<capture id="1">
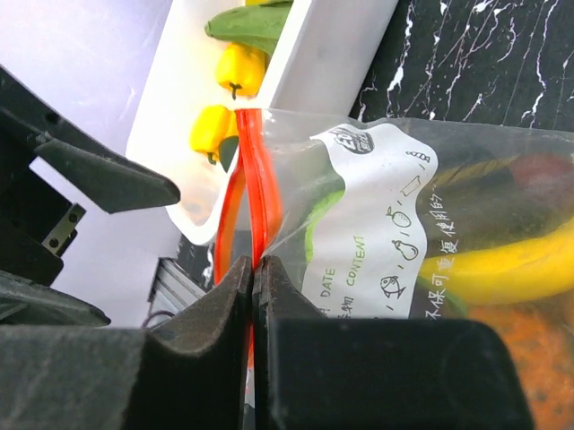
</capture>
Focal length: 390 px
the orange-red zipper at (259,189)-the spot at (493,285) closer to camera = orange-red zipper at (259,189)
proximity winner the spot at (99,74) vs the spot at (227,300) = spot at (227,300)
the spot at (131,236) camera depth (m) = 0.719
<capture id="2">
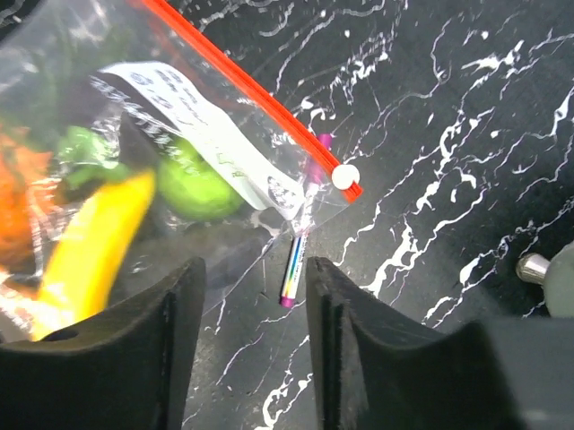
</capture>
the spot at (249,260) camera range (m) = 0.308
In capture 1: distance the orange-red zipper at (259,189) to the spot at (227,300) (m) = 0.054
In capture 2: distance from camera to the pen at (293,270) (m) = 0.305
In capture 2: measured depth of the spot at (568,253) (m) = 0.251
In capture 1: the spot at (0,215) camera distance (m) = 0.201
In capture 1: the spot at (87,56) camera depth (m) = 0.599
